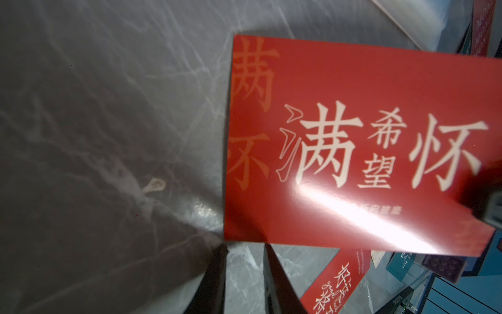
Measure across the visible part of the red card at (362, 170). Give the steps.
Physical size ≈ 9.7 cm
Edge pixels: (357, 248), (371, 46)
Apparent size = √((371 - 357)² + (248 - 46)²) = 202 px
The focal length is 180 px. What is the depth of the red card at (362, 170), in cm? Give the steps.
Depth = focal length · physical size / apparent size = 180 · 9.7 / 202 = 8.6 cm
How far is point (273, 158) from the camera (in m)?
0.084
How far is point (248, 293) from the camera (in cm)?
11.5
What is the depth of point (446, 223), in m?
0.095
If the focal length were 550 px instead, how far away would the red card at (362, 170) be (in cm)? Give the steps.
Depth = focal length · physical size / apparent size = 550 · 9.7 / 202 = 26.4 cm
